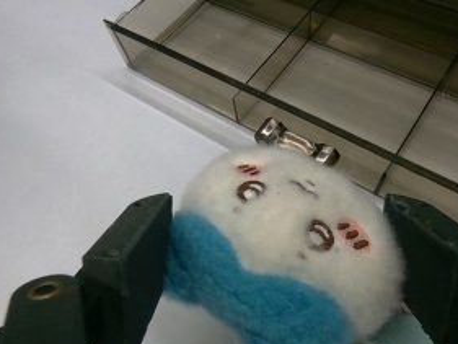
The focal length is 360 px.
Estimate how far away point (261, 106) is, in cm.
14.6
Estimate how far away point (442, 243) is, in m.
0.066
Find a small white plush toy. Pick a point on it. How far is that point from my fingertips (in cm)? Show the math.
Where the fingertips would meet: at (275, 215), depth ≈ 11.2 cm
Small white plush toy: at (286, 245), depth ≈ 7.0 cm
Ahead = object depth - fingertip depth = 7.0 - 11.2 = -4.2 cm
Right of the fingertips ≈ -0.1 cm
Down from the fingertips ≈ 0.3 cm
Total distance = √(ahead² + right² + down²) = √((-4.2)² + (-0.1)² + 0.3²) = 4.2 cm
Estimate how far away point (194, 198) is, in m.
0.084
